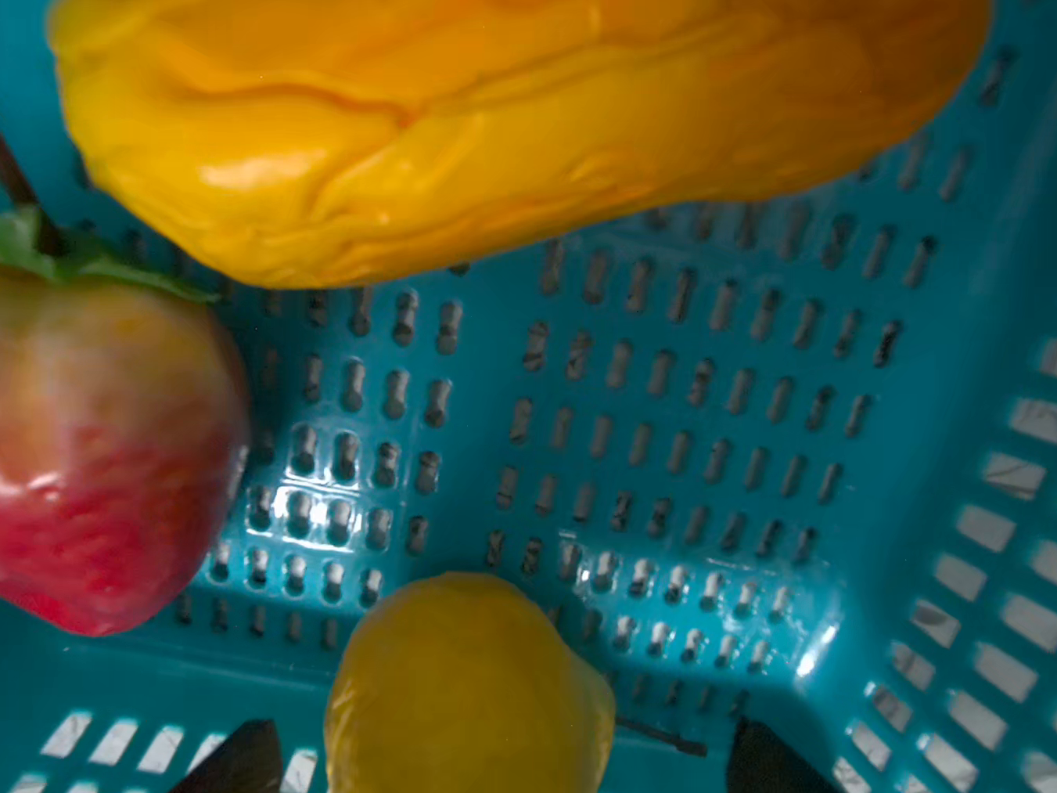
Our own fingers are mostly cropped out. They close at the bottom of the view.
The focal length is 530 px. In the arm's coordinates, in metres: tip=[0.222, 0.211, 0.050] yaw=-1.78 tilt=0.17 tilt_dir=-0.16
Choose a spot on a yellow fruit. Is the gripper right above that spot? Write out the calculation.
Yellow fruit: pixel (468, 719)
Where the gripper would land: (500, 751)
Error right in the image ≈ -0.005 m
Error up in the image ≈ 0.011 m
Image right, in the arm's axes = (cos(yaw), sin(yaw)) = (cos(-1.78), sin(-1.78)) = (-0.208, -0.978)
Image up, in the arm's axes = (-sin(yaw), cos(yaw)) = (0.978, -0.208)
Move = error right · image right + error up · image up = -0.005 · (-0.208, -0.978) + 0.011 · (0.978, -0.208) = (0.012, 0.003) m
New position = tip + move = (0.222, 0.211) + (0.012, 0.003) = (0.234, 0.214) m
Distance to move = √(0.012² + 0.003²) = 0.012 m
Lined up (within 0.02 m)? 0.012 < 0.02, so yes
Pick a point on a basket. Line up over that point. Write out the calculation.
Basket: pixel (859, 445)
Where the gripper would land: (500, 751)
Error right in the image ≈ 0.080 m
Error up in the image ≈ 0.042 m
Image right, in the arm's axes = (cos(yaw), sin(yaw)) = (cos(-1.78), sin(-1.78)) = (-0.208, -0.978)
Image up, in the arm's axes = (-sin(yaw), cos(yaw)) = (0.978, -0.208)
Move = error right · image right + error up · image up = 0.080 · (-0.208, -0.978) + 0.042 · (0.978, -0.208) = (0.024, -0.087) m
New position = tip + move = (0.222, 0.211) + (0.024, -0.087) = (0.246, 0.124) m
Distance to move = √(0.024² + (-0.087)²) = 0.090 m
Lined up before the move (within 0.02 m)? 0.090 ≥ 0.02, so no
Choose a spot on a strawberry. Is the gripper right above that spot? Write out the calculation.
Strawberry: pixel (14, 393)
Where the gripper would land: (500, 751)
Error right in the image ≈ -0.060 m
Error up in the image ≈ 0.063 m
Image right, in the arm's axes = (cos(yaw), sin(yaw)) = (cos(-1.78), sin(-1.78)) = (-0.208, -0.978)
Image up, in the arm's axes = (-sin(yaw), cos(yaw)) = (0.978, -0.208)
Move = error right · image right + error up · image up = -0.060 · (-0.208, -0.978) + 0.063 · (0.978, -0.208) = (0.074, 0.046) m
New position = tip + move = (0.222, 0.211) + (0.074, 0.046) = (0.296, 0.257) m
Distance to move = √(0.074² + 0.046²) = 0.087 m
Lined up (within 0.02 m)? 0.087 ≥ 0.02, so no
